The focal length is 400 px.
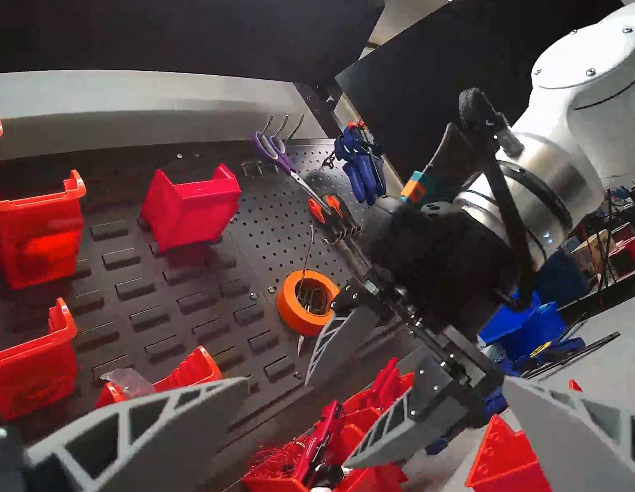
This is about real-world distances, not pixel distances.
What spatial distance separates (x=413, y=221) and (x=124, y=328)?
0.474 meters

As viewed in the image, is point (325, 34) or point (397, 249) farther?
point (325, 34)

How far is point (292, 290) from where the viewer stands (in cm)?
68.5

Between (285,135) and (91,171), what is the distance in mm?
604

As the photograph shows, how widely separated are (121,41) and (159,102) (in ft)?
0.835

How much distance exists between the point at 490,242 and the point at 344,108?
1025 millimetres

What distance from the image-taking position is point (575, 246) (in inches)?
40.36

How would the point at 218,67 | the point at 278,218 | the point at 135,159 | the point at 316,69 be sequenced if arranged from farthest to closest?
1. the point at 316,69
2. the point at 218,67
3. the point at 278,218
4. the point at 135,159

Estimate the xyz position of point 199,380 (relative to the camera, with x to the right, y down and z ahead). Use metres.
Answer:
(-0.133, 0.148, 0.439)

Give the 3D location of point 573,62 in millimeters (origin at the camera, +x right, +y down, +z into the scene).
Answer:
(165, -124, 234)

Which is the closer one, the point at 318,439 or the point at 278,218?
the point at 318,439

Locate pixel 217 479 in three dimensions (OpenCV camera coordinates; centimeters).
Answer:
(-13.9, 30.8, 50.5)

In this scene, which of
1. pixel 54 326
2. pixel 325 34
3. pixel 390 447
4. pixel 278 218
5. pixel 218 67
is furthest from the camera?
pixel 325 34

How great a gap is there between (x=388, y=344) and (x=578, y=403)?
2.470 feet

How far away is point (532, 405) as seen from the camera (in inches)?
3.38

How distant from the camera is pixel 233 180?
24.14 inches

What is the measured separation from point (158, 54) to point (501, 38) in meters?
0.680

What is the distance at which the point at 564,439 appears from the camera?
72 mm

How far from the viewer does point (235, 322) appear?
25.39 inches

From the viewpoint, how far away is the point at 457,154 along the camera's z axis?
240 millimetres

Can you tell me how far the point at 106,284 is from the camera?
0.571 meters

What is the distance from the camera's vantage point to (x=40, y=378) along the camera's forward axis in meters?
0.356

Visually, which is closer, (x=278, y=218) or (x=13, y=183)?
(x=13, y=183)
